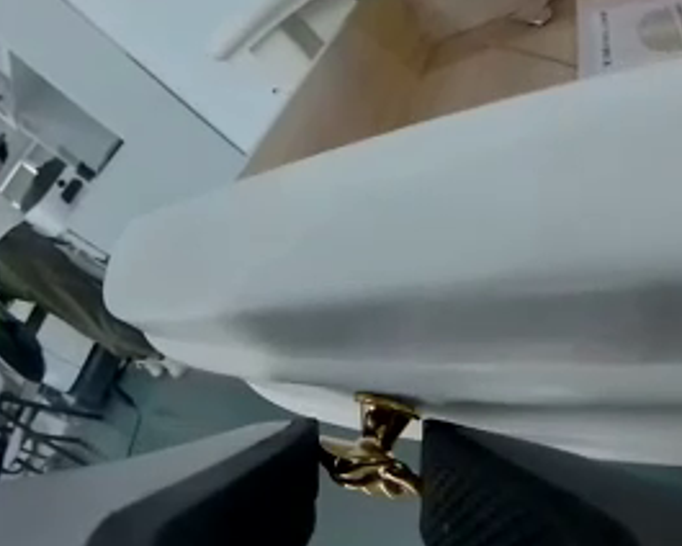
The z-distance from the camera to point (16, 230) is 1218 mm.
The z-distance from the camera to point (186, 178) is 1294 mm.
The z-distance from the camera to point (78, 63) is 1014 mm.
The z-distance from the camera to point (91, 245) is 1119 mm.
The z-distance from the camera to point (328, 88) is 226 mm.
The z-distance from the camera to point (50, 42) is 945 mm.
